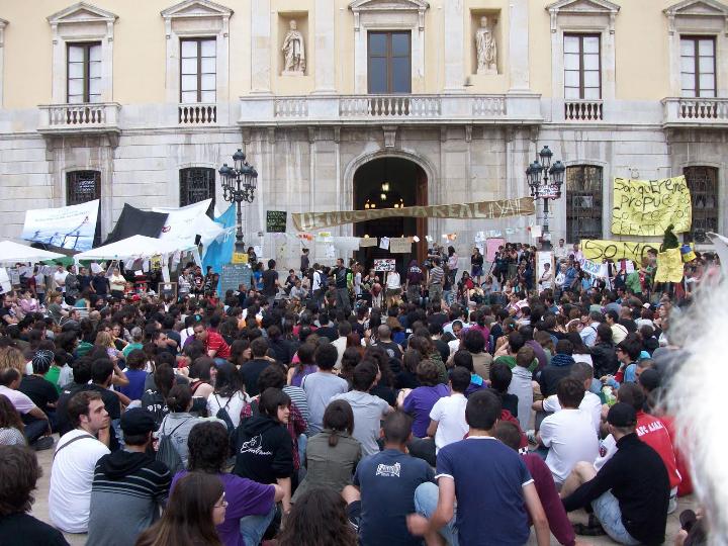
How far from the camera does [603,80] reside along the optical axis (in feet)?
92.1

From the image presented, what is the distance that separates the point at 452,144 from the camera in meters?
27.5

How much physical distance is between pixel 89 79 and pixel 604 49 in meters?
17.5

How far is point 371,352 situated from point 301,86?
2096cm

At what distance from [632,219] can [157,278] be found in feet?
49.7

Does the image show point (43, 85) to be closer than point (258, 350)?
No

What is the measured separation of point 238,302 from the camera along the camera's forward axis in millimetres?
17891

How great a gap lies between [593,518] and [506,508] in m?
2.14

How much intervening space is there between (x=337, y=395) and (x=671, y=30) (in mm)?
24852

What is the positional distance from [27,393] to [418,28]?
71.6 ft

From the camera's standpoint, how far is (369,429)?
7066mm

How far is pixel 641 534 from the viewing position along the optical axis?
20.6 feet

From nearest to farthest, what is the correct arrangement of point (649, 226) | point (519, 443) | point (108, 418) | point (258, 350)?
point (519, 443), point (108, 418), point (258, 350), point (649, 226)

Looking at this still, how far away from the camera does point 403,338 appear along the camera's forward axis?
12.2 m

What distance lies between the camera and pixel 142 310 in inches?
647

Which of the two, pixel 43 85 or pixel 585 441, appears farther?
pixel 43 85

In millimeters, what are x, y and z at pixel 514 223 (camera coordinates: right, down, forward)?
(4822, -1575, 27141)

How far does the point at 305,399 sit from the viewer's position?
299 inches

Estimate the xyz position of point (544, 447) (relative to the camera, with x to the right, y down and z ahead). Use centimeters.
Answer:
(169, 163, 789)

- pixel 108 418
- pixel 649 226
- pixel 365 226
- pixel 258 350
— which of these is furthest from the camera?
pixel 365 226

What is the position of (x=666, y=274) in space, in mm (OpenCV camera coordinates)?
(6707, 34, 18719)

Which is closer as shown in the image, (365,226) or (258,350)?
(258,350)

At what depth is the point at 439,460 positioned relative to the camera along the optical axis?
197 inches
